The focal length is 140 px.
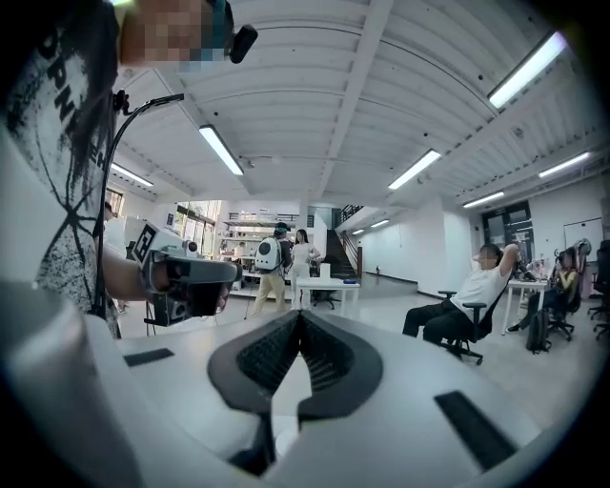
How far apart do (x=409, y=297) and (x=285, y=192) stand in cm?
456.9

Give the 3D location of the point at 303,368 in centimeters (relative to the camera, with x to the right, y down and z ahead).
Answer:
(0.3, 128.0, 116.3)

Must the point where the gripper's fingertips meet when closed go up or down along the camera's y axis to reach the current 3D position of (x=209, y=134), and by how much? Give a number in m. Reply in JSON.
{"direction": "up", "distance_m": 1.411}

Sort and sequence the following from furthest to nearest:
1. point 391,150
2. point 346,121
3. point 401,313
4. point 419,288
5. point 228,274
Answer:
1. point 419,288
2. point 401,313
3. point 391,150
4. point 346,121
5. point 228,274

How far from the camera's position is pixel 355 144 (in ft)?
6.67

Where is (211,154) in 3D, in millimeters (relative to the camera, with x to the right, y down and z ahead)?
(-1801, -1689, 2272)

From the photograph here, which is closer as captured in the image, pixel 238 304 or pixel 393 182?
pixel 393 182

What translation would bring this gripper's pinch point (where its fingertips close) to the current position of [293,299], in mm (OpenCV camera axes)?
(-214, 1213, 2857)

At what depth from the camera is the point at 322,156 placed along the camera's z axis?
8.033 ft

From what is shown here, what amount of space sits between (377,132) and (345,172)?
1.24 metres

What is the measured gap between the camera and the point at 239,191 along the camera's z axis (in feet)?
12.54

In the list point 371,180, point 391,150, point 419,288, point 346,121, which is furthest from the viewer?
point 419,288

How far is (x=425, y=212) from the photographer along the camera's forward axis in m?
3.59

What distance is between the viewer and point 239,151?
2.26 metres

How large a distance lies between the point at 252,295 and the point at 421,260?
194.59 inches

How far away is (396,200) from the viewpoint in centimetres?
377.5

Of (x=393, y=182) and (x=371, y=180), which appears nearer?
(x=393, y=182)

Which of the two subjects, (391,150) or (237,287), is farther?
(237,287)

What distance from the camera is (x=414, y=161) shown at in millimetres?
2119

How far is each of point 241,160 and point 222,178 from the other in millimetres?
1116

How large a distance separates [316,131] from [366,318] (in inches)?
128.32

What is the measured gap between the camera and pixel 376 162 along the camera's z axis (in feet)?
7.87

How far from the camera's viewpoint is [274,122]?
1.68 meters

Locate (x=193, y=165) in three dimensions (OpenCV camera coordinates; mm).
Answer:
(-2438, -1693, 2521)

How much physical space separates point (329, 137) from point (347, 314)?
310.8 centimetres

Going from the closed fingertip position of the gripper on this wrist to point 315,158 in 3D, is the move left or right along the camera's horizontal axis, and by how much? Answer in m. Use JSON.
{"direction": "right", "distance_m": 0.216}

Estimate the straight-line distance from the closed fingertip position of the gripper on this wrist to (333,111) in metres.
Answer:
2.25
